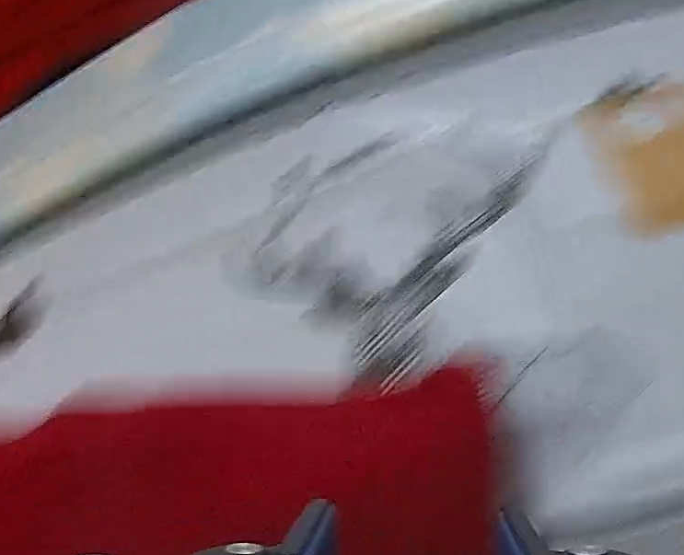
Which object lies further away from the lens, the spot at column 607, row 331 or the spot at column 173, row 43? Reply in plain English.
The spot at column 173, row 43 is further.
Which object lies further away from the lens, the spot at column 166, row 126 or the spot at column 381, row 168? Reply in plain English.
The spot at column 166, row 126 is further.
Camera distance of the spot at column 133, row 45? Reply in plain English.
About 69.6 cm.
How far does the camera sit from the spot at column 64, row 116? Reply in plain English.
The spot at column 64, row 116 sits about 66.6 cm away.
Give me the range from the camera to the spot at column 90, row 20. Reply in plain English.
71.5 cm or so.
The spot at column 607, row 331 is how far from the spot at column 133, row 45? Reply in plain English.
I get 61.0 cm.
